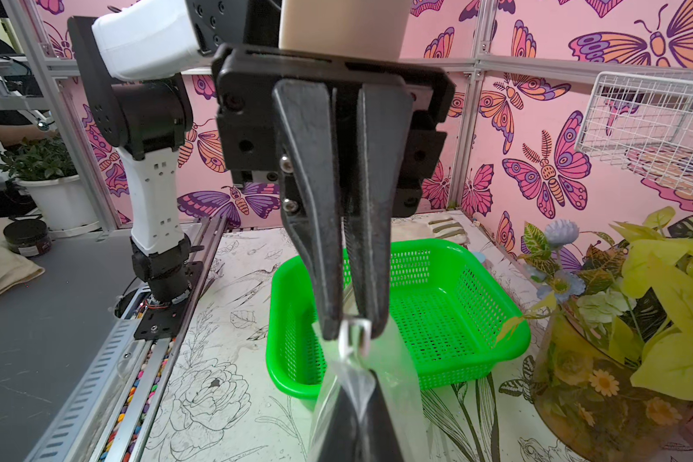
(1) would 20 centimeters of forward travel leave the gripper short of the potted plant @ x=655, y=361
Return a boolean.
Solution: False
(2) Is the potted plant @ x=655, y=361 located at the right of the gripper, in this picture? Return a boolean.
Solution: True
